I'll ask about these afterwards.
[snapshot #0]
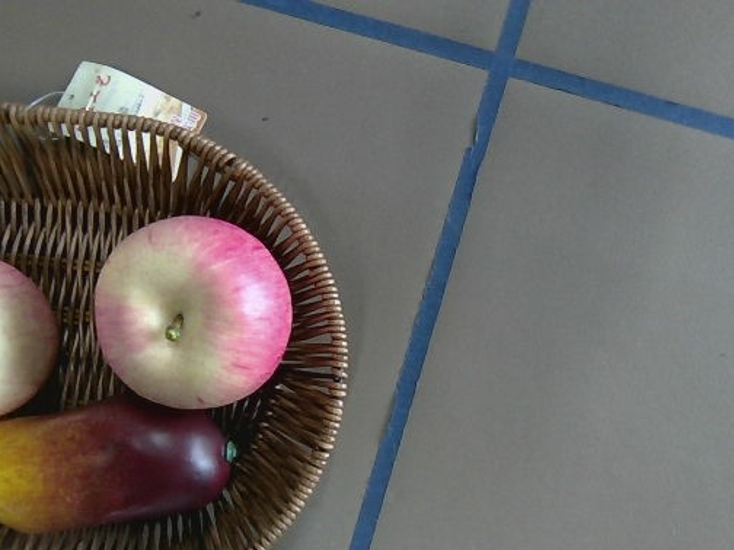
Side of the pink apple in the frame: left.
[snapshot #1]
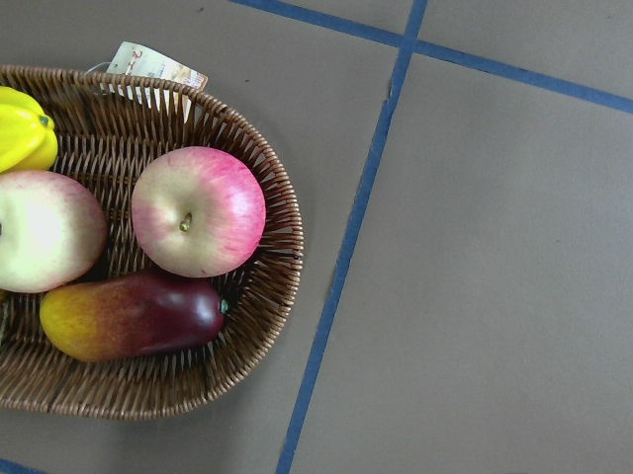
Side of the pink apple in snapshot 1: left.
